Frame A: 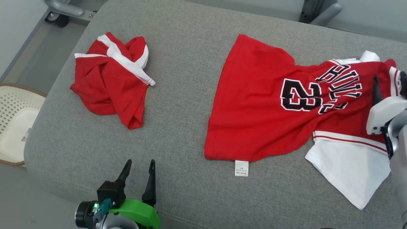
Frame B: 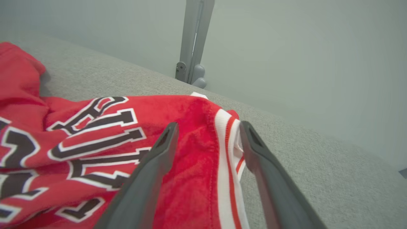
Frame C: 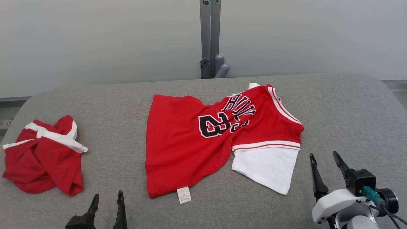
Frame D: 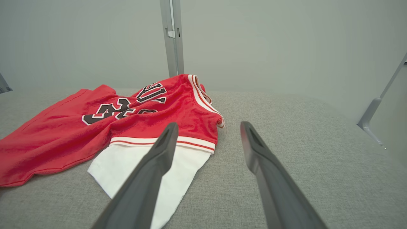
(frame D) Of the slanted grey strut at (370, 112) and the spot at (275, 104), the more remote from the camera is the slanted grey strut at (370, 112).
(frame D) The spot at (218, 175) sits 215 mm from the camera.
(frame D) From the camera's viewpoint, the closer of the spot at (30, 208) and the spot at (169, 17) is the spot at (30, 208).
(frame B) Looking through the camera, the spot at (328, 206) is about 173 mm away.
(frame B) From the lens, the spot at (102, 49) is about 587 mm away.
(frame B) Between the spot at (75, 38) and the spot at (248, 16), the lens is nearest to the spot at (248, 16).
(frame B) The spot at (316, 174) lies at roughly 201 mm from the camera.
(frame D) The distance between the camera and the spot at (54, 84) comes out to 815 mm.
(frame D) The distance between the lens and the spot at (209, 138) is 249 mm.
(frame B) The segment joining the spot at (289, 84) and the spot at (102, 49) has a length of 685 mm.
